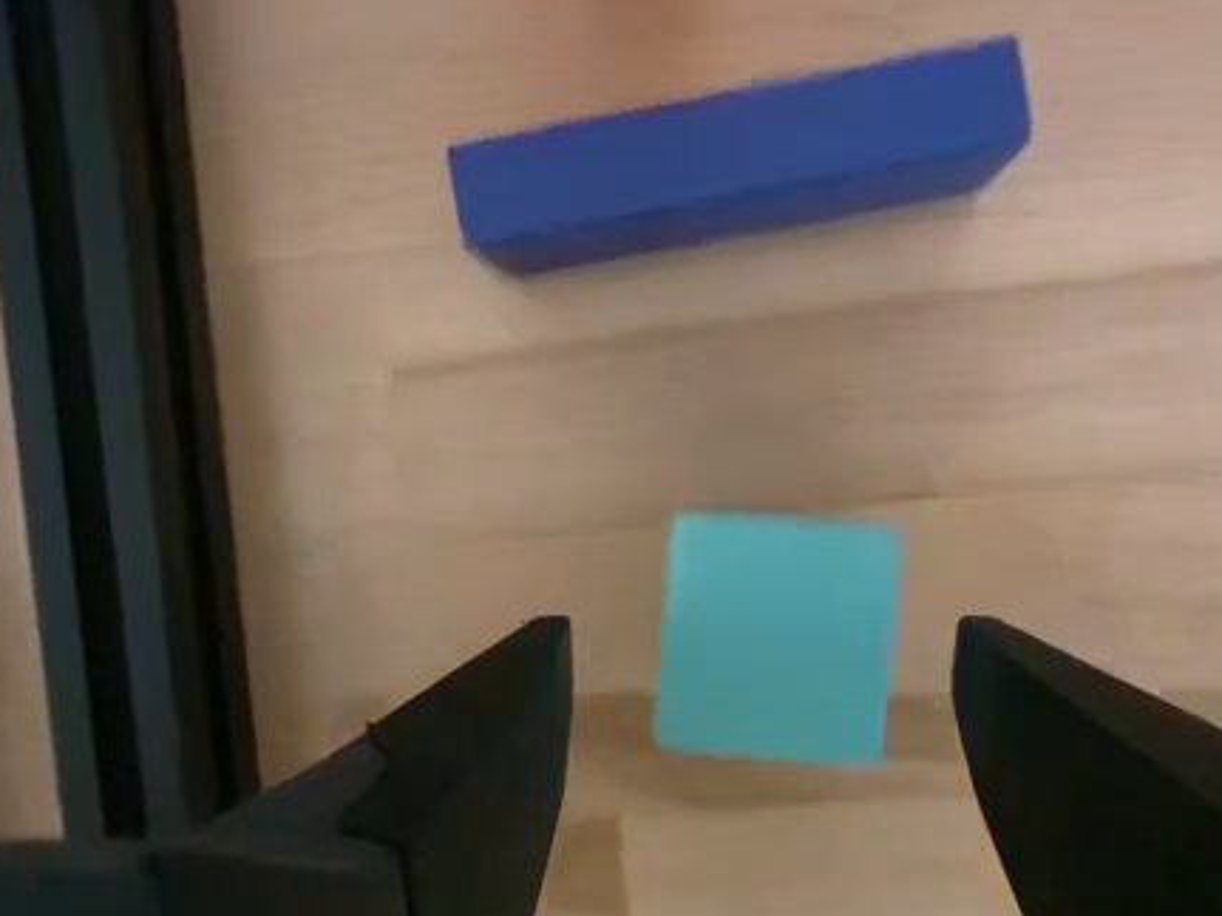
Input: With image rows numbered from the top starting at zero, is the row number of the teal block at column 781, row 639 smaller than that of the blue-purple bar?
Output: No.
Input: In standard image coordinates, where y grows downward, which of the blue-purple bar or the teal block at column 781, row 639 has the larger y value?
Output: The teal block.
